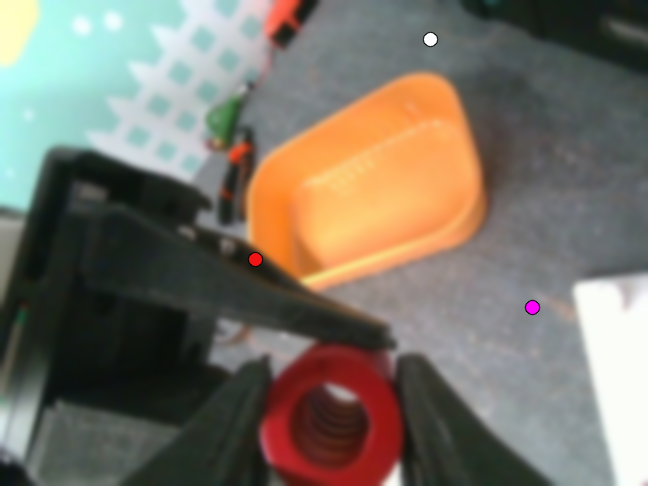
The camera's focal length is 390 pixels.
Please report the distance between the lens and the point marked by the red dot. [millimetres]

137mm

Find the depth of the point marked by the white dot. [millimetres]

433mm

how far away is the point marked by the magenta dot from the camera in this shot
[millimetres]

307mm

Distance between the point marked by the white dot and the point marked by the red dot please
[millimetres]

401mm

